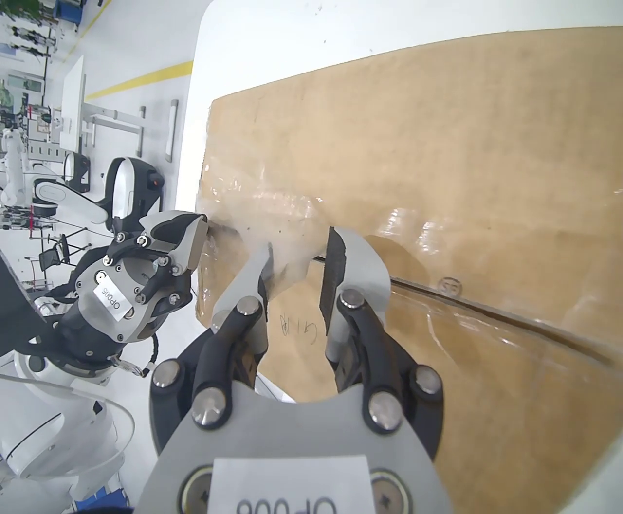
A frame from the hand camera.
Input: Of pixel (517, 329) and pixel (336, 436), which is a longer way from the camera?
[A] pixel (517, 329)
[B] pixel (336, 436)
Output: [A]
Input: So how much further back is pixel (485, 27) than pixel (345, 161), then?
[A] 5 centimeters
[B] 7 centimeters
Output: [B]
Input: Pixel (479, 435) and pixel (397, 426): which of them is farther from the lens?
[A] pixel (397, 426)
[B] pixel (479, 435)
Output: [B]
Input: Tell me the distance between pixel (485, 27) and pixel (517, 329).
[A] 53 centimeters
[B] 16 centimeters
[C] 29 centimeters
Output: [C]
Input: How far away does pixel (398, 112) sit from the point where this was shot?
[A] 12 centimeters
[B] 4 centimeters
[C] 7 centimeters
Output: [A]
